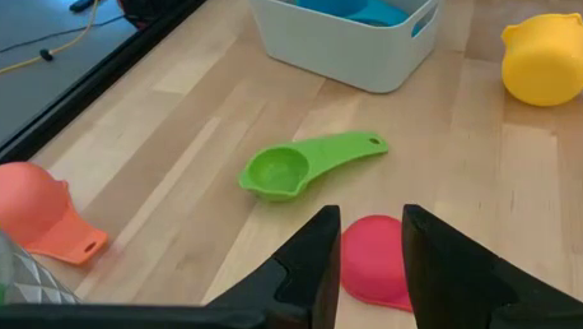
The gripper's remaining advance to be level with the pale grey basket located at (365,55) is 30.9 cm.
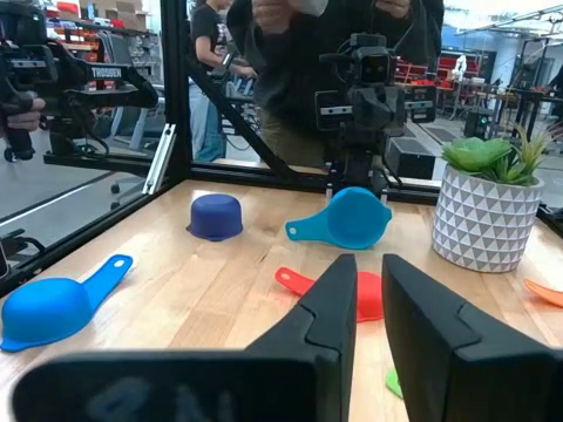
The gripper's remaining advance to be level with the white patterned pot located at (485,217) is 35.9 cm.
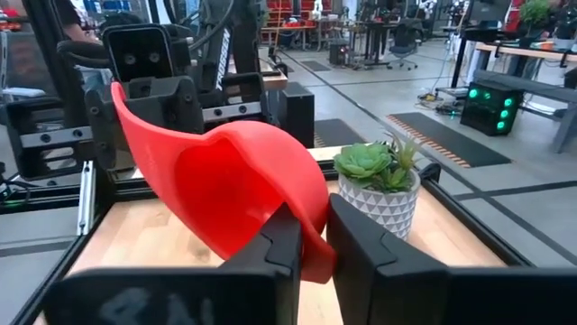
The gripper's remaining advance to be level with the red measuring cup is 1.5 cm.
